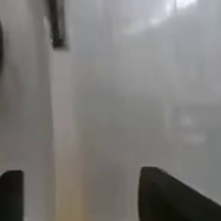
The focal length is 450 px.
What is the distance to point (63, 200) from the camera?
130 millimetres

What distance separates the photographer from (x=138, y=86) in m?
0.132

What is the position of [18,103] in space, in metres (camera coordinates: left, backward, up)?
(0.026, -0.126, 0.002)

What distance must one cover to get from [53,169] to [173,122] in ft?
0.120

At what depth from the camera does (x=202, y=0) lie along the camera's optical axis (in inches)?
5.18

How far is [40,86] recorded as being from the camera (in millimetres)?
126

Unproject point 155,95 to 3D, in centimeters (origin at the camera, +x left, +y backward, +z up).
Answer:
(-1.2, -13.3, 0.4)

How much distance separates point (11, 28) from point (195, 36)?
0.051m

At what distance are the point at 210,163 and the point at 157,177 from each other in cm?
3.8

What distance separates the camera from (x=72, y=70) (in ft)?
0.418

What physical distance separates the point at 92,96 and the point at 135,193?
0.031 metres

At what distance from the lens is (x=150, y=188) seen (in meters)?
0.098

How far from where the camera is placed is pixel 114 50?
129 millimetres

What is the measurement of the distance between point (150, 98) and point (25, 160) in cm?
4.0

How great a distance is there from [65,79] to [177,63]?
3.2 cm

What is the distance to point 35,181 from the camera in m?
0.129

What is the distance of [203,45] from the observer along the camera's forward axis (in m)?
0.133

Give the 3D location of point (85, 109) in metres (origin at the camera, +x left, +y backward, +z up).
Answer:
(0.007, -0.129, 0.000)
